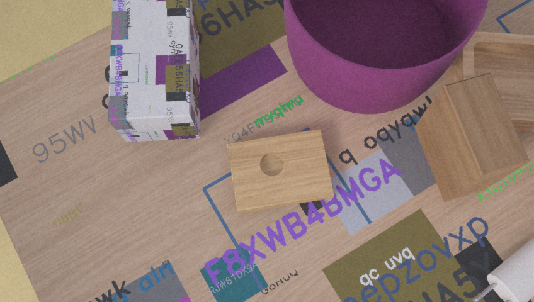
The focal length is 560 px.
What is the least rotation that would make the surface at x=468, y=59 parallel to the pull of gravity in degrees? 90°
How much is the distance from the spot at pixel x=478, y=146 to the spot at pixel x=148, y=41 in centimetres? 21.0 cm
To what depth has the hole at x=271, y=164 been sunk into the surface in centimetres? 0.4 cm
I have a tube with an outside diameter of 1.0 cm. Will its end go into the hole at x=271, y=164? yes
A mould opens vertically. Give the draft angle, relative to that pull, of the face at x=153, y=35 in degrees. 90°
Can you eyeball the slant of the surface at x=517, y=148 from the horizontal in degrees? 0°
